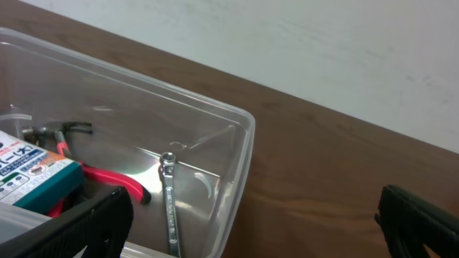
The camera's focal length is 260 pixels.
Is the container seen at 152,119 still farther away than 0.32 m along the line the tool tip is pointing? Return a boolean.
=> false
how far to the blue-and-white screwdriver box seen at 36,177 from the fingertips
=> 0.214 m
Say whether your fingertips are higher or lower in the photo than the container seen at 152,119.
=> lower
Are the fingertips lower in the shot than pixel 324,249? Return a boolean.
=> false
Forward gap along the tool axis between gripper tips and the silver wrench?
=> 0.208 m
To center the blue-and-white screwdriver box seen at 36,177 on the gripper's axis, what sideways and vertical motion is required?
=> 0.176 m left; 0.068 m down
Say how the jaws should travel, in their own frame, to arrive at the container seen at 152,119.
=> 0.119 m left; 0.070 m down; 0.212 m forward
